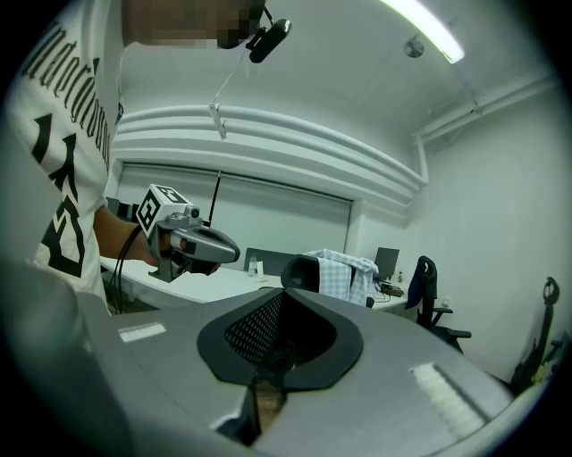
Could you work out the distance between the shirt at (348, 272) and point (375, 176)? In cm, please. I get 163.0 cm.
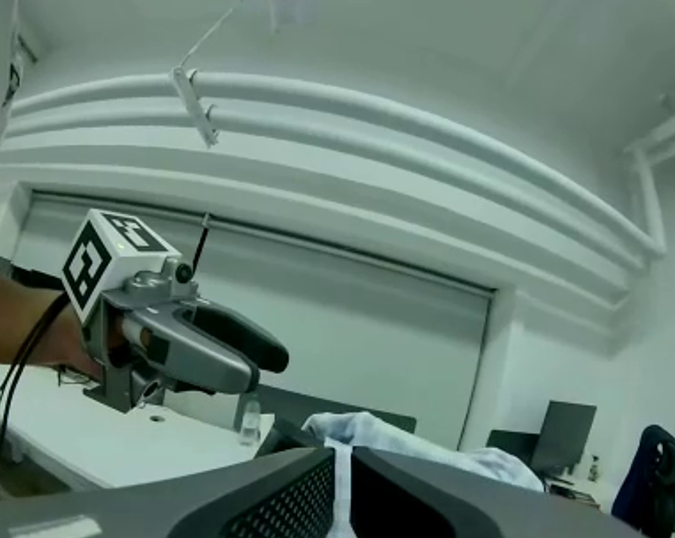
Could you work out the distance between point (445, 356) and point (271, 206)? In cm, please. I get 122.9 cm.
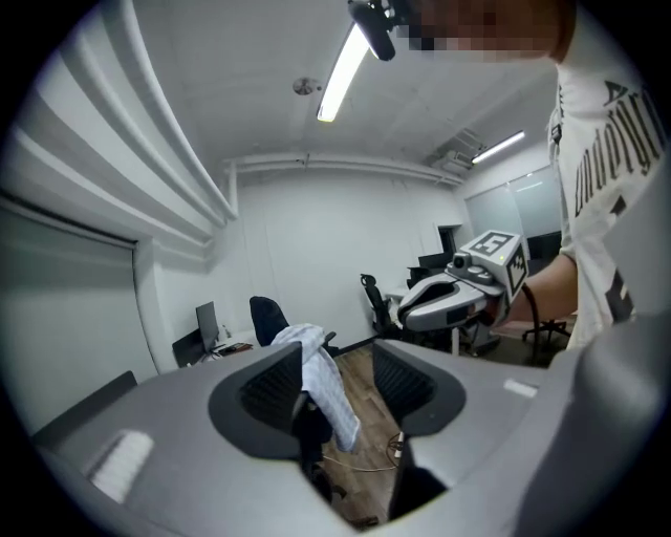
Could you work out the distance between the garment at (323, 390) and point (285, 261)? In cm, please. I get 200.2 cm.
